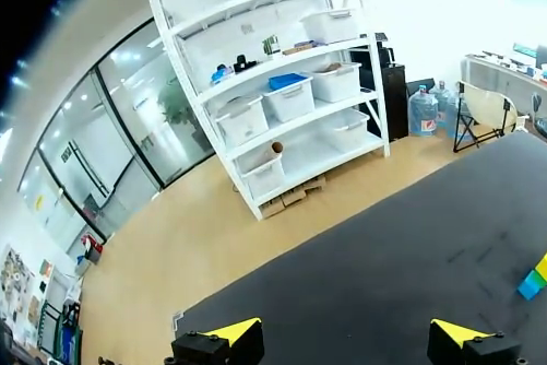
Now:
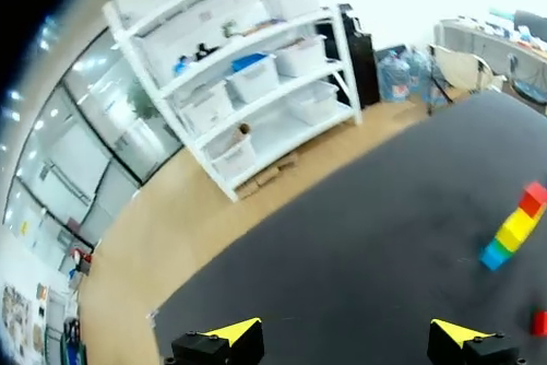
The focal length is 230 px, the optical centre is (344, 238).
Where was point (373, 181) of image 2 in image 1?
[422, 213]
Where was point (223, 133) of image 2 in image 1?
[255, 149]
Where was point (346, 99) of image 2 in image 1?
[377, 130]
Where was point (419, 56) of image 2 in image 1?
[448, 92]
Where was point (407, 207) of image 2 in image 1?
[454, 238]
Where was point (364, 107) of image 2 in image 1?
[392, 140]
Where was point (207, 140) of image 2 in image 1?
[240, 153]
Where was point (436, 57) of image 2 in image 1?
[464, 94]
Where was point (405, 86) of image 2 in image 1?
[433, 122]
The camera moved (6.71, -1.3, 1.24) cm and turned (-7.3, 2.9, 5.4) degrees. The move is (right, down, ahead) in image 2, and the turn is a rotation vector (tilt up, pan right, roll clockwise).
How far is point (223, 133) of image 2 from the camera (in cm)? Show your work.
In image 1: (255, 149)
Lens distortion: too large to triangulate
Depth by eye ≈ 126.3 cm
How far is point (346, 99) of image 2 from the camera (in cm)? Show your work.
In image 1: (377, 130)
Lens distortion: too large to triangulate
Depth by eye ≈ 164.5 cm
